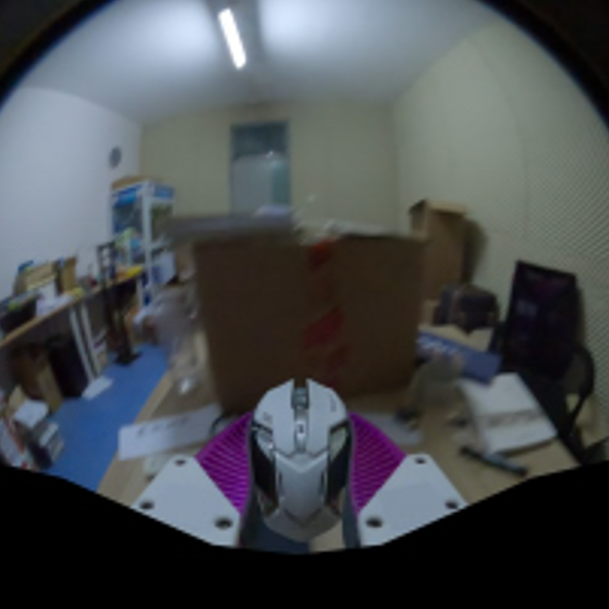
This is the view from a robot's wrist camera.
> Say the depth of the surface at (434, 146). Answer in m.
2.25
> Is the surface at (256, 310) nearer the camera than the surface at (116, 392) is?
Yes.
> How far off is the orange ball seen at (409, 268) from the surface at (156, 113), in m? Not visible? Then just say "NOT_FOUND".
NOT_FOUND
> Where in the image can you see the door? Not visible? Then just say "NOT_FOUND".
(262, 174)
